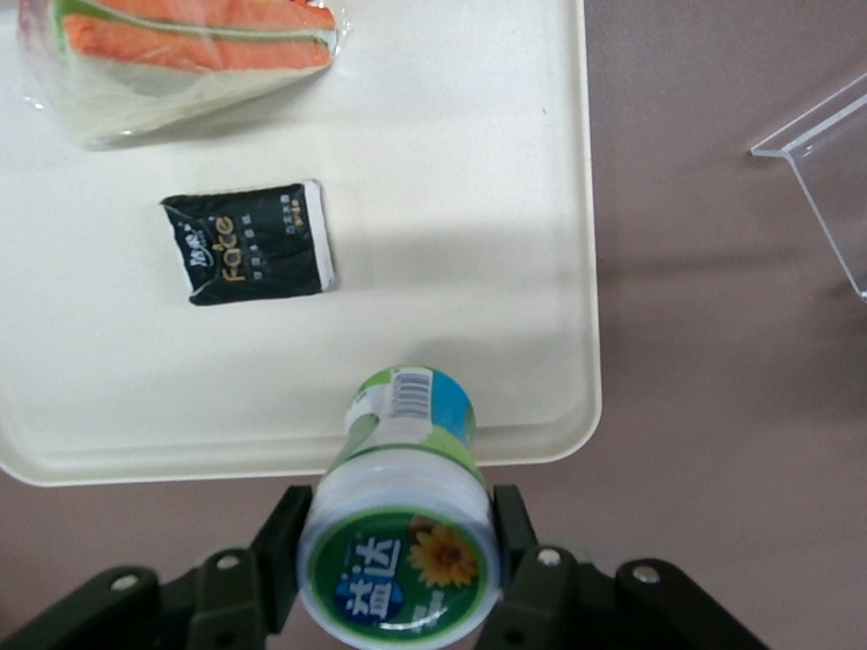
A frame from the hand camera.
the black packet grip opening (inches): 2.8
range the tray @ (x=461, y=163) to the wrapped sandwich @ (x=170, y=48) (inches): 5.2
nearer to lens (the green gum / the wrapped sandwich): green gum
